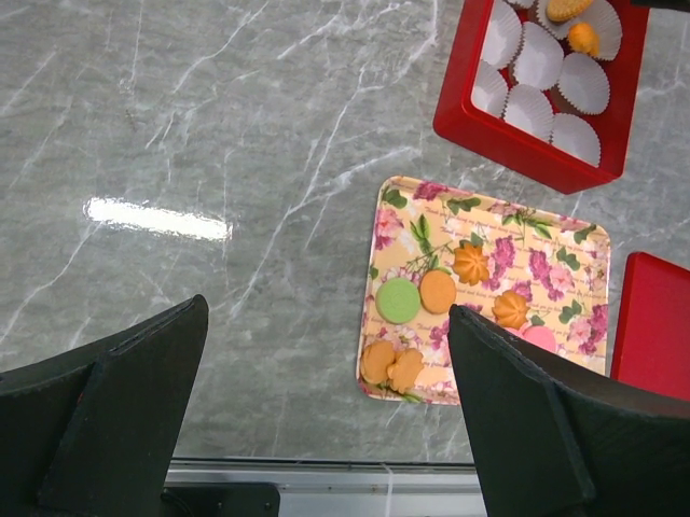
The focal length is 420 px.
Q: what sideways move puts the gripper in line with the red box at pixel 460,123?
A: right by 4.6 inches
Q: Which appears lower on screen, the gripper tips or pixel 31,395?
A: pixel 31,395
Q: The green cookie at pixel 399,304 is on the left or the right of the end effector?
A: right
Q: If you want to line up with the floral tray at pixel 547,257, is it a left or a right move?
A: right
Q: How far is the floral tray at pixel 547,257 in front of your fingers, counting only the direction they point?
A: roughly 8.9 inches
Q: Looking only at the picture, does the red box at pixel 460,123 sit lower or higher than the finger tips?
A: higher
